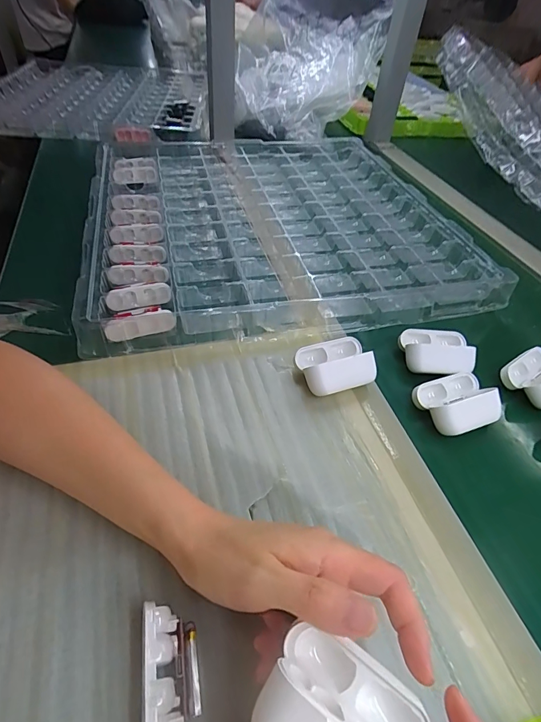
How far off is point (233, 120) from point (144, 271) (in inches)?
20.91

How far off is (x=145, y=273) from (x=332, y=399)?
0.801 ft

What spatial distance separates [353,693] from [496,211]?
3.401 feet

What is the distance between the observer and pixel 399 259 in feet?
1.630

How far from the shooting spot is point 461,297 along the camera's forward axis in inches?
17.08

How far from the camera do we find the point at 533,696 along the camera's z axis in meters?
0.207

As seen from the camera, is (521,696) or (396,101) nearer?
(521,696)

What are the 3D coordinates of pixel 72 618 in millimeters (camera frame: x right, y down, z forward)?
(-111, 144, 217)

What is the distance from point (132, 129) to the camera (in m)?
0.703

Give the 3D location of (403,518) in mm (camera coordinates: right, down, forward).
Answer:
(92, 109, 269)

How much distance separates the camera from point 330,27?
83.7 cm

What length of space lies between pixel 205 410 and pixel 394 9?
857 millimetres

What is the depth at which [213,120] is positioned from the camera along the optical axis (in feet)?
2.430

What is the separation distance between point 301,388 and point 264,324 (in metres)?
0.086

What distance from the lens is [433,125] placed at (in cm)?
90.9

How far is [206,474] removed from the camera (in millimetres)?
276

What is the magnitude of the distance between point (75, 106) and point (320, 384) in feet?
2.707

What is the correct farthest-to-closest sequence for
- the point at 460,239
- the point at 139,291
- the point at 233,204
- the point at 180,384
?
the point at 233,204
the point at 460,239
the point at 139,291
the point at 180,384

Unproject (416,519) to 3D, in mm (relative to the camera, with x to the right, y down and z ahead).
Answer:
(102, 110, 271)

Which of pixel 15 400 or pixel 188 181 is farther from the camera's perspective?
pixel 188 181

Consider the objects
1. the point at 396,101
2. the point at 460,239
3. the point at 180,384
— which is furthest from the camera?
the point at 396,101

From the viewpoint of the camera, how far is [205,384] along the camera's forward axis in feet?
1.122
